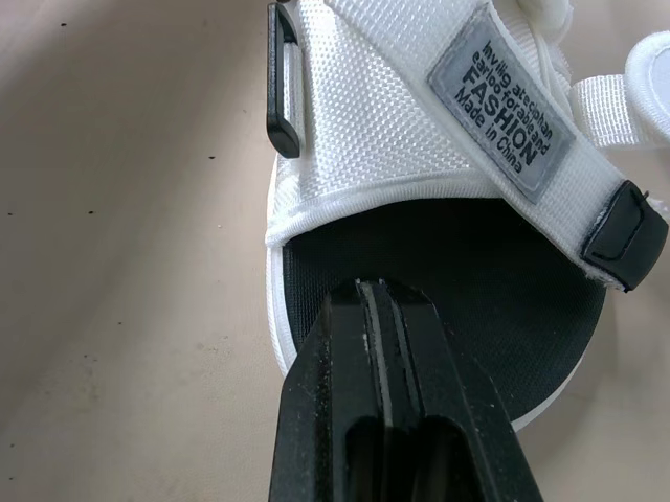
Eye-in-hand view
camera depth of the surface at (x=176, y=352): 12.2 centimetres
camera depth of the surface at (x=536, y=213): 8.5 centimetres
Euclidean the surface at (x=80, y=420)–the surface at (x=384, y=305): 9.5 centimetres
